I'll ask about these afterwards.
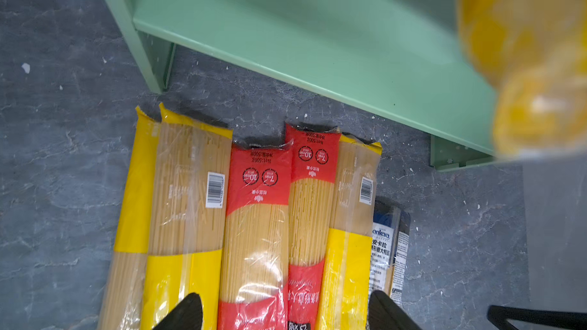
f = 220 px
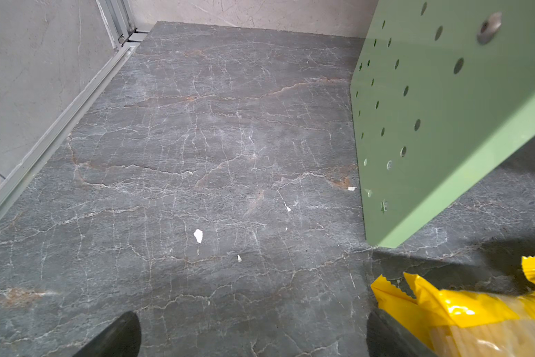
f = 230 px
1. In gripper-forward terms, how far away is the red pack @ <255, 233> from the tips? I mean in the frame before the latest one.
Counting only the direction the gripper points, the red pack @ <255, 233> is ahead of the jaw tips by 0.148 m.
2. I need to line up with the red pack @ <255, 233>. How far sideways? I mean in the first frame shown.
I need to move sideways to line up with the red pack @ <255, 233>, and the move is 0.037 m to the left.
